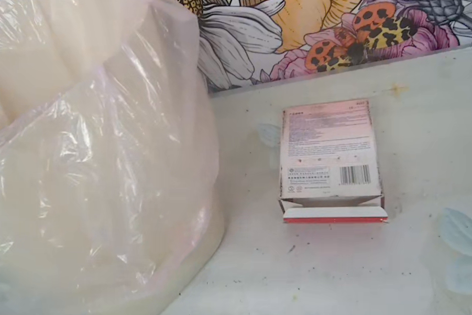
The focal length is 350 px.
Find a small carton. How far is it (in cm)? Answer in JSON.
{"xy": [330, 177], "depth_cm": 37.1}
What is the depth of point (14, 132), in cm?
18.3
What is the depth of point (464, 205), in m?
0.357
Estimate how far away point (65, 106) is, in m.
0.191
